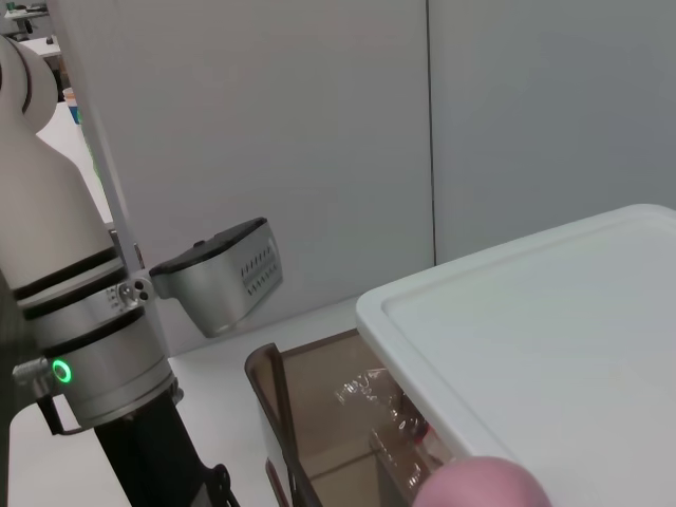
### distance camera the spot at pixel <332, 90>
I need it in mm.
It's about 670 millimeters away.

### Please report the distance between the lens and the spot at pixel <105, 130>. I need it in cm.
I'd say 60.1 centimeters.

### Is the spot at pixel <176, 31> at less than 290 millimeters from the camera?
nope

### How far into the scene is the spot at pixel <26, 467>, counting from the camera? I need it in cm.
Its depth is about 59.7 centimeters.

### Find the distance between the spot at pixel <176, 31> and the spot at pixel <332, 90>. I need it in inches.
Just about 6.6 inches.

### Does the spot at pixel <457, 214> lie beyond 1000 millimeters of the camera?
nope

